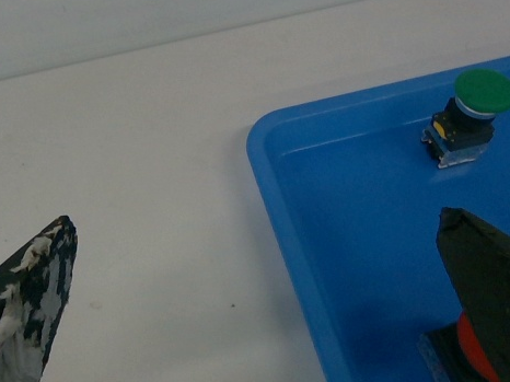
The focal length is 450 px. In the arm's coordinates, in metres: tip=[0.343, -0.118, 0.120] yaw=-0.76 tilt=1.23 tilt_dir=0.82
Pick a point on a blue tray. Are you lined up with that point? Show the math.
Blue tray: pixel (355, 193)
Going straight down, the gripper lands: below the image
Offset right in the image ≈ 0.080 m
Offset up in the image ≈ 0.130 m
Image right, in the arm's axes = (cos(yaw), sin(yaw)) = (cos(-0.76), sin(-0.76)) = (0.725, -0.689)
Image up, in the arm's axes = (-sin(yaw), cos(yaw)) = (0.689, 0.725)
Move = offset right × image right + offset up × image up = 0.080 × (0.725, -0.689) + 0.130 × (0.689, 0.725) = (0.148, 0.039) m
Target = tip + move = (0.343, -0.118) + (0.148, 0.039) = (0.491, -0.079) m
Distance to move = √(0.148² + 0.039²) = 0.153 m
Lined up (within 0.02 m)? 0.153 ≥ 0.02, so no
